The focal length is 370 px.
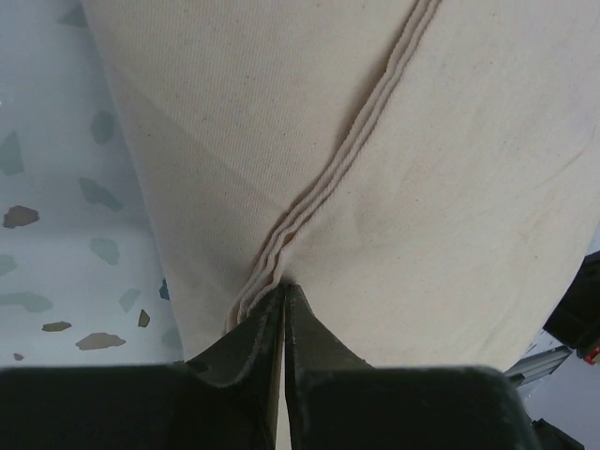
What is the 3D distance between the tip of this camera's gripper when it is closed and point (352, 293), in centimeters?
4.1

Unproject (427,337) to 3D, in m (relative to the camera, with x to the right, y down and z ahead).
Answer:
(0.077, 0.069, 0.232)

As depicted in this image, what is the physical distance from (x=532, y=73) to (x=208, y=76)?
0.444 ft

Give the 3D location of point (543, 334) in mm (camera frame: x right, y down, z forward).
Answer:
(386, 173, 589)

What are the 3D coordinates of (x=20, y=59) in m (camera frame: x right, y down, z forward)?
(-0.082, -0.048, 0.103)

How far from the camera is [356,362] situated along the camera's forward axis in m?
0.074

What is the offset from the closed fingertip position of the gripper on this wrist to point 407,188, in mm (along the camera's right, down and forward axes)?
(51, -41, 7)

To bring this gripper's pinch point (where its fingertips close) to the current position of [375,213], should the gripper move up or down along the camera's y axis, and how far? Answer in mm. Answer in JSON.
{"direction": "up", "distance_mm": 31}

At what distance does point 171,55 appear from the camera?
10.6cm

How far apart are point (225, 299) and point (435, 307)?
12.8cm

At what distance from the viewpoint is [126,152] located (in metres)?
0.131

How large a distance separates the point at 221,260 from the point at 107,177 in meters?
0.052

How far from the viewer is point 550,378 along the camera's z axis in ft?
2.635

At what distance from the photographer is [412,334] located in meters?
0.221

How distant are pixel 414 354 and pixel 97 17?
0.769 ft

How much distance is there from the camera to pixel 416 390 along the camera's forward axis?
3.3 centimetres

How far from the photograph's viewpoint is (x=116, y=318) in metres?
0.171

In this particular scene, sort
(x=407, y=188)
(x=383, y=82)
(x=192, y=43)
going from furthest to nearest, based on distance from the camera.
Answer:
(x=407, y=188)
(x=383, y=82)
(x=192, y=43)

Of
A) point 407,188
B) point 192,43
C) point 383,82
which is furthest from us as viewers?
point 407,188

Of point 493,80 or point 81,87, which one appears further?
point 493,80

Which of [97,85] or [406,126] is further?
[406,126]

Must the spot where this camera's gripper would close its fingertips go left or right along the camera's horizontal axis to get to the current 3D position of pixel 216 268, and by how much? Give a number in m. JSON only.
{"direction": "left", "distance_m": 0.028}

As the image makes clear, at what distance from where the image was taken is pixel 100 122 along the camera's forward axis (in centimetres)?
12.2

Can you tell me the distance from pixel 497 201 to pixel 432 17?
101 millimetres

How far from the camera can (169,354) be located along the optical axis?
20.2 cm

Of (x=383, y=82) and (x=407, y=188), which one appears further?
(x=407, y=188)

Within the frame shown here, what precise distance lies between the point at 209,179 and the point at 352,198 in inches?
2.15
